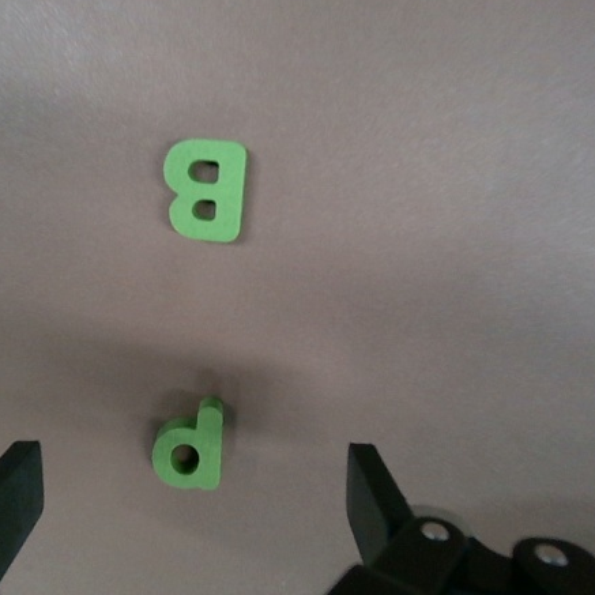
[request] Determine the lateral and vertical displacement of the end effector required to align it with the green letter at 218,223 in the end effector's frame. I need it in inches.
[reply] right 0.3, up 3.1
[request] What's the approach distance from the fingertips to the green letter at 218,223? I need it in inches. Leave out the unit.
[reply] 0.3
